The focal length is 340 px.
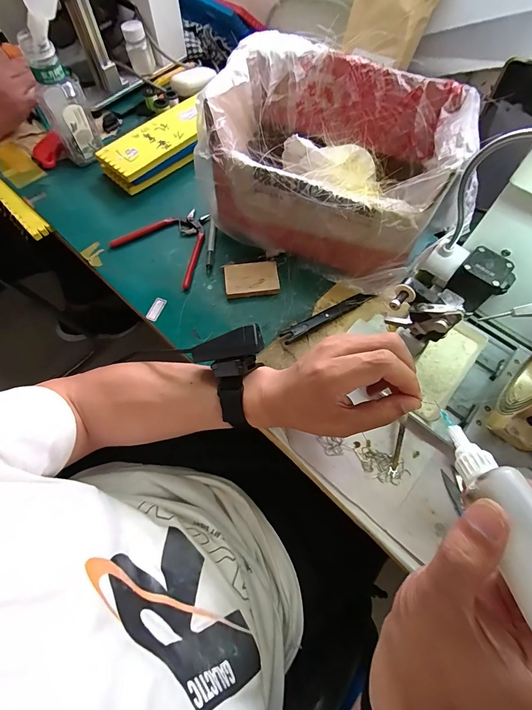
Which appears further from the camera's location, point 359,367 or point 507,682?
point 359,367

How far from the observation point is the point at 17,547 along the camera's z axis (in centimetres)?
22.1

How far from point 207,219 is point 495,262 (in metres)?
0.38

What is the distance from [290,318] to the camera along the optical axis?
44.3 cm

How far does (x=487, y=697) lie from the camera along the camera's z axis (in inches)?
6.73

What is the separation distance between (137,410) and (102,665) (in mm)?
207

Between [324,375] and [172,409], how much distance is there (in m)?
0.17

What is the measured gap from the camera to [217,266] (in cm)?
47.2

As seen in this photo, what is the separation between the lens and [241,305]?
1.478 feet

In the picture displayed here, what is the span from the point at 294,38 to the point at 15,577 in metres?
0.59

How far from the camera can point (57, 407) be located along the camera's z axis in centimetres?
32.7

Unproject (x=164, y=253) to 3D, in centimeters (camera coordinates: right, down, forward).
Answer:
(-14.6, -14.6, 48.4)

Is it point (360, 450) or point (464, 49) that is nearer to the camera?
point (360, 450)

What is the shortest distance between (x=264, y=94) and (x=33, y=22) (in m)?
0.29

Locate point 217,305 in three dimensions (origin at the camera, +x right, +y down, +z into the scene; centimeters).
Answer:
(-6.5, -6.6, 44.8)

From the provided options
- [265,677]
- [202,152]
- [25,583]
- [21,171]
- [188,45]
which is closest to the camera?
[25,583]

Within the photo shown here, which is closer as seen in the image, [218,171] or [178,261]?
[218,171]

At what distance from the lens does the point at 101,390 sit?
14.24 inches

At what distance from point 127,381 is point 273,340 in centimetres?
18.0

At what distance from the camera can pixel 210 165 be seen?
0.40m

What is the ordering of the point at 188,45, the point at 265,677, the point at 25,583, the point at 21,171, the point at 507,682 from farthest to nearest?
the point at 188,45 > the point at 21,171 > the point at 265,677 > the point at 25,583 > the point at 507,682

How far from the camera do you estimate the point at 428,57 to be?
0.50 m

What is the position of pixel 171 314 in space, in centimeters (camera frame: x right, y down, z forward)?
(-12.5, -5.3, 44.6)
